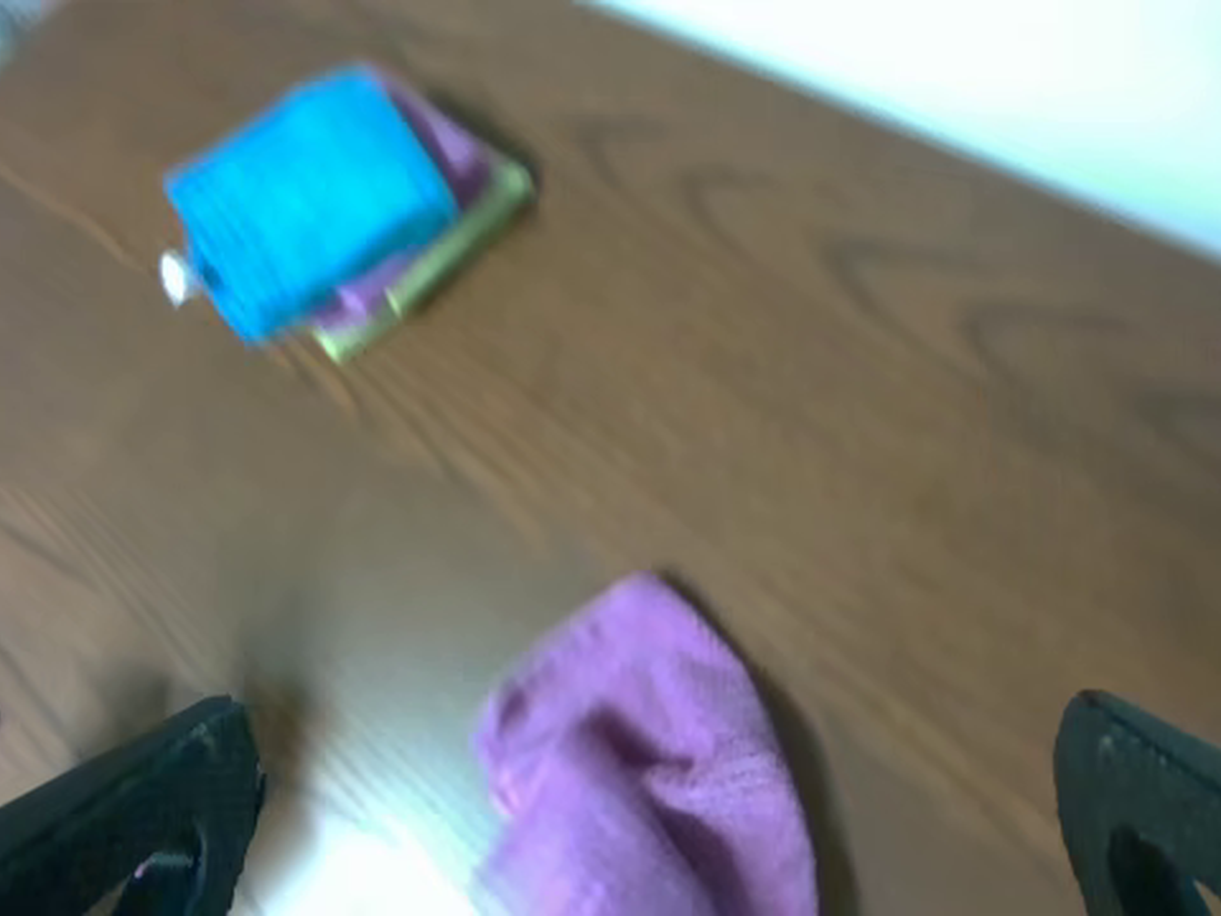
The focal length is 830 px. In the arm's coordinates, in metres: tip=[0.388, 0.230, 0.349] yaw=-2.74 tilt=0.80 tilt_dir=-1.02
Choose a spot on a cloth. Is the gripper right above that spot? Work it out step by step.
Cloth: pixel (627, 739)
Spot straight below the gripper: (751, 762)
Error right in the picture ≈ -0.066 m
Error up in the picture ≈ 0.012 m
Picture right, in the arm's axes = (cos(yaw), sin(yaw)) = (cos(-2.74), sin(-2.74)) = (-0.920, -0.391)
Picture up, in the arm's axes = (-sin(yaw), cos(yaw)) = (0.391, -0.920)
Move = error right * picture right + error up * picture up = -0.066 * (-0.920, -0.391) + 0.012 * (0.391, -0.920) = (0.065, 0.015) m
Goal = tip + move = (0.388, 0.230) + (0.065, 0.015) = (0.453, 0.245) m
Length of the move = sqrt(0.065^2 + 0.015^2) = 0.067 m
Lined up (within 0.02 m)? 0.067 >= 0.02, so no
